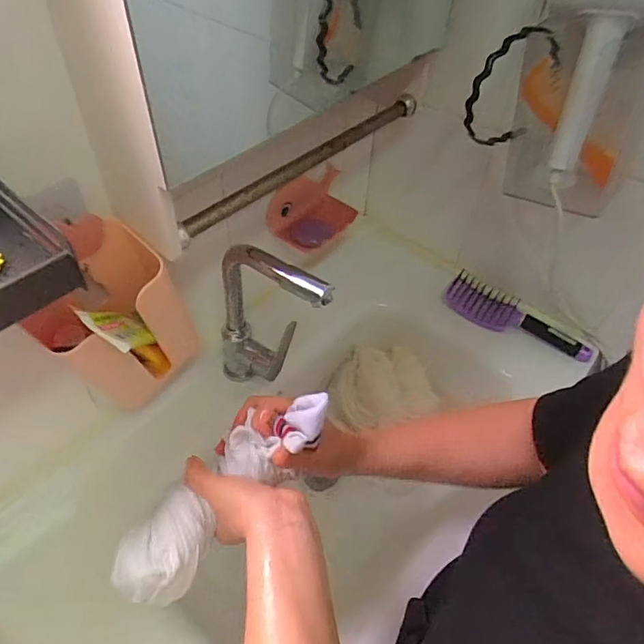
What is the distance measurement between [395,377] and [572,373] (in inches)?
10.84

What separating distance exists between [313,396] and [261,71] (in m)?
0.968

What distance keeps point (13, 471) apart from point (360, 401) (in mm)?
465

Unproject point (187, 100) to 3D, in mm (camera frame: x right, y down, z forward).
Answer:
(-343, -563, 1255)

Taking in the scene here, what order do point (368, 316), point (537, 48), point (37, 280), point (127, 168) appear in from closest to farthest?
point (37, 280) → point (127, 168) → point (537, 48) → point (368, 316)

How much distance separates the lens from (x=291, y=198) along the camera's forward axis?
0.731 m

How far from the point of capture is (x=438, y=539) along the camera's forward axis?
0.613 meters

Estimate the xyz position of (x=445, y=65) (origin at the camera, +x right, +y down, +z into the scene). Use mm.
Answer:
(169, -350, 672)

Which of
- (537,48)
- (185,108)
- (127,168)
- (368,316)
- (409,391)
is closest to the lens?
(127,168)

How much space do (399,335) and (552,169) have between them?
354 millimetres

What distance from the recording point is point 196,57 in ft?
3.660

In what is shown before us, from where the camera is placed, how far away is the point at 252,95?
124.1 cm

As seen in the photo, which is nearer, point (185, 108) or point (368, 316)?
point (368, 316)

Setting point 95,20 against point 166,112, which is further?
point 166,112

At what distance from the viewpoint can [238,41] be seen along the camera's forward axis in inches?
40.95

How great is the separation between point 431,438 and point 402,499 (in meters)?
0.175

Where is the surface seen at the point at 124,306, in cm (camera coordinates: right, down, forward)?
(-22.7, -1.8, 56.8)

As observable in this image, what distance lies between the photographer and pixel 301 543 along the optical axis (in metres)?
0.389

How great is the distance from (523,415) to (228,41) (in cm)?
96.8

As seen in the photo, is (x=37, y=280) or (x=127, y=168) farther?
(x=127, y=168)

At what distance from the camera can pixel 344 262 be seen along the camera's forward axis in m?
0.946

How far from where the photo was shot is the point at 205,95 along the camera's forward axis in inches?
48.60

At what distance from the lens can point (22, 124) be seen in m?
0.502
